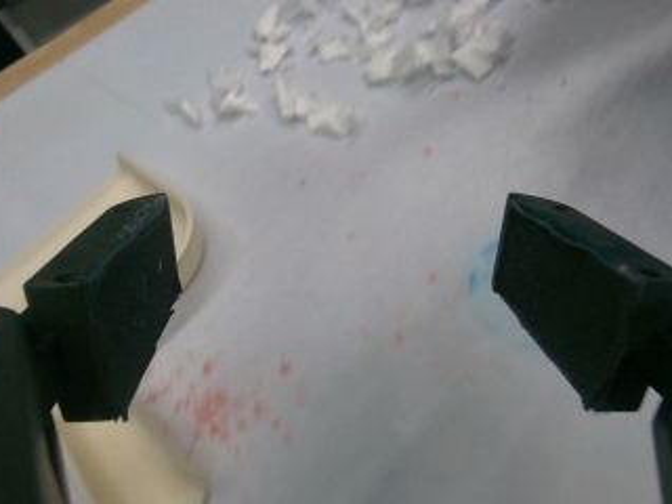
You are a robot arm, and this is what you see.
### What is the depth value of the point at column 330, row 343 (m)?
0.18

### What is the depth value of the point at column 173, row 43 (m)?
0.34

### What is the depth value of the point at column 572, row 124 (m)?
0.22

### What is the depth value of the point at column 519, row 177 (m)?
0.21

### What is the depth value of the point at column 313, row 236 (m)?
0.21

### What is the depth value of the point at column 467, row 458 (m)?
0.15

